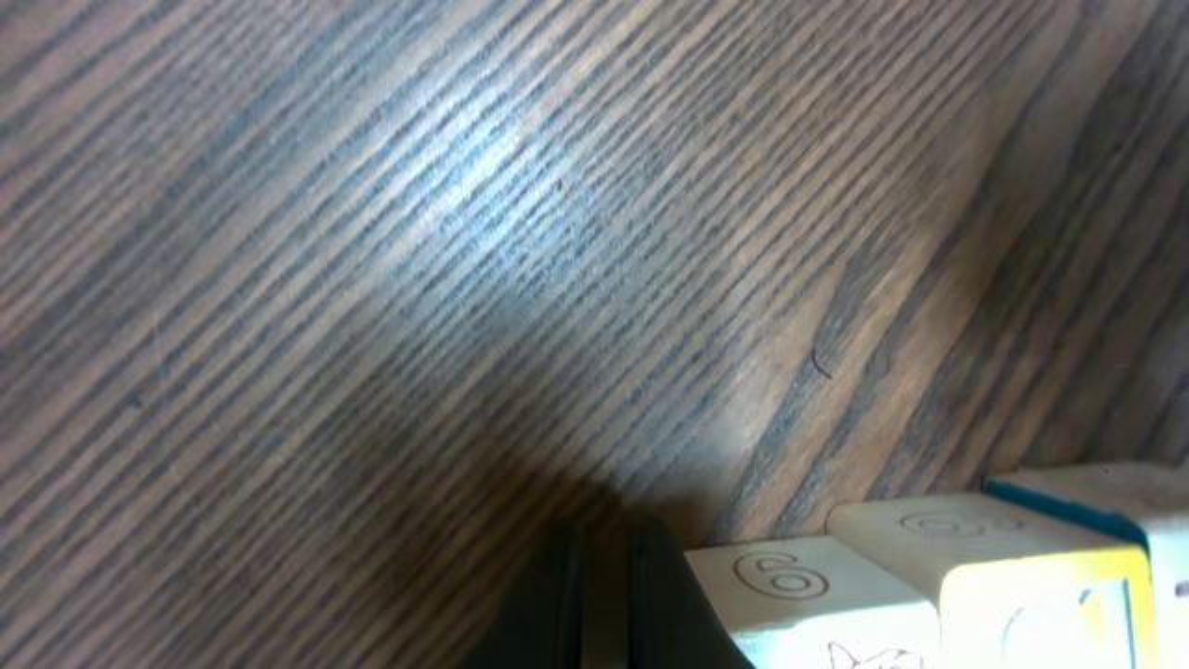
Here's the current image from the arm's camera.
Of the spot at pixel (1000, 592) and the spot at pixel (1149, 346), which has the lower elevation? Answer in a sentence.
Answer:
It's the spot at pixel (1149, 346).
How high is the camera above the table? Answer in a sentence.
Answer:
The camera is at 10 cm.
